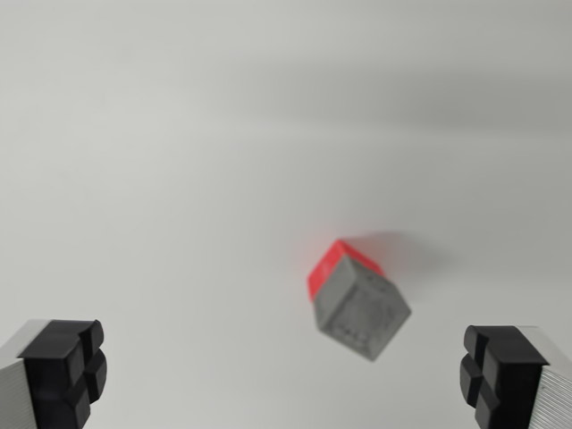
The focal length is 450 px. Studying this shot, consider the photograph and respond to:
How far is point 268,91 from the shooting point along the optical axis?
1.346ft

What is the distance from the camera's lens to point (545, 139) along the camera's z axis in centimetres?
43.0

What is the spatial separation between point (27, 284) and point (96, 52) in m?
0.24

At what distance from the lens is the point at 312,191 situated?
1.431ft

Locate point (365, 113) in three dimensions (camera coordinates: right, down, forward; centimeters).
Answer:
(6.6, -9.5, 41.8)

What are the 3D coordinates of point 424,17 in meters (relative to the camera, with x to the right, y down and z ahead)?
(0.115, -0.174, 0.398)

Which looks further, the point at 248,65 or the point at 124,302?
the point at 124,302

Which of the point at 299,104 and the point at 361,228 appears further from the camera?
the point at 361,228

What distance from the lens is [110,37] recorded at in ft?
1.29

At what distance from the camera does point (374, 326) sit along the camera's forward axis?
36.0 centimetres

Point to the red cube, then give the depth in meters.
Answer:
(330,266), 0.418 meters

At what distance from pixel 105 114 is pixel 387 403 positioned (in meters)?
0.41

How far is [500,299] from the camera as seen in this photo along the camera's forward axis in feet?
1.55

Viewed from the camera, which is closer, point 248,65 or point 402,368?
point 248,65

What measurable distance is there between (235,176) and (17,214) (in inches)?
8.25

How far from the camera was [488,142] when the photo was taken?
1.408ft

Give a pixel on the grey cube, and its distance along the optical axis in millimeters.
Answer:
[362, 309], 357 millimeters

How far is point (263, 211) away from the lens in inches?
17.32

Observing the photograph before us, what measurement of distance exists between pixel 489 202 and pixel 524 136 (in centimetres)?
6.9
